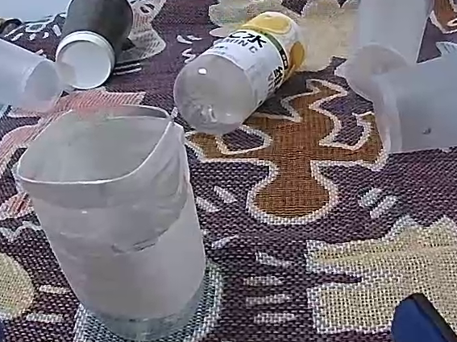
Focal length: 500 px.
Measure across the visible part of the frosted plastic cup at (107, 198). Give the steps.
Physical size ≈ 10.1 cm
Edge pixels: (91, 109), (130, 323)
Apparent size = √((130 - 91)² + (323 - 109)²) = 218 px
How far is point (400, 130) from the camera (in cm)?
30.8
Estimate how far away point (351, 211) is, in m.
0.289
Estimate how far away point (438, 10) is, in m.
0.539
